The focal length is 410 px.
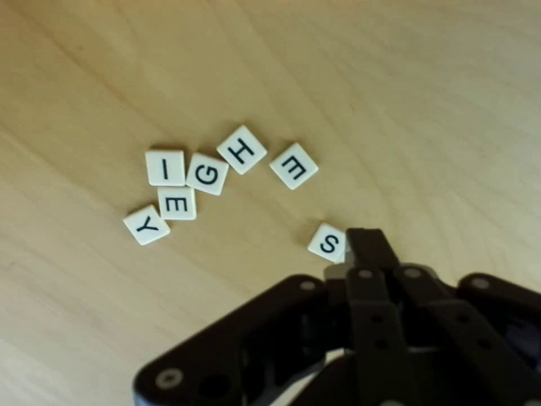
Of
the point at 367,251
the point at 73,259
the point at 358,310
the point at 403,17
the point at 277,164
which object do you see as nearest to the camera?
the point at 358,310

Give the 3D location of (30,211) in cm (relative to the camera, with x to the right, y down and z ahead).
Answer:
(-13.1, 0.5, 23.4)

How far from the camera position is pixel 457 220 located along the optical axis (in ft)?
0.745

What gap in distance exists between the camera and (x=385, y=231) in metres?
0.232

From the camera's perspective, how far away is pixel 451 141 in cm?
20.9

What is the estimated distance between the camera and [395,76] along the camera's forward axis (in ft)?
0.647

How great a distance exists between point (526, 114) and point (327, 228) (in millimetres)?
115

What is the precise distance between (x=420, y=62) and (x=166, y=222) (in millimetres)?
155

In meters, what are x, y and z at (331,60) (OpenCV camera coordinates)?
(0.029, -0.068, 0.196)

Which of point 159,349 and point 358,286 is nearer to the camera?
point 358,286

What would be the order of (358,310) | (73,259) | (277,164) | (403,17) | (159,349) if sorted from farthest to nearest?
1. (159,349)
2. (73,259)
3. (277,164)
4. (403,17)
5. (358,310)

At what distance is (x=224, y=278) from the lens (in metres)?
0.247

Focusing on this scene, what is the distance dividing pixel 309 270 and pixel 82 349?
0.157 metres

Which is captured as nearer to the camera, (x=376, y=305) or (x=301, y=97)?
(x=376, y=305)

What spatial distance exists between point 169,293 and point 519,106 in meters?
0.217

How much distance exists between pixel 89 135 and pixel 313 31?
0.123 m

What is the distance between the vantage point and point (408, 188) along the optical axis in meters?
0.220

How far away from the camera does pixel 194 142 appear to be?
8.46 inches

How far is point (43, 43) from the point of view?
0.651 ft

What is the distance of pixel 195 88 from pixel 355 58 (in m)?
0.078

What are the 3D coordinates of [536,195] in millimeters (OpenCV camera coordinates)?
(144, -4, 218)

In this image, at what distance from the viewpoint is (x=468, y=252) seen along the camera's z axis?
235 millimetres

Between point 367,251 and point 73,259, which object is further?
point 73,259
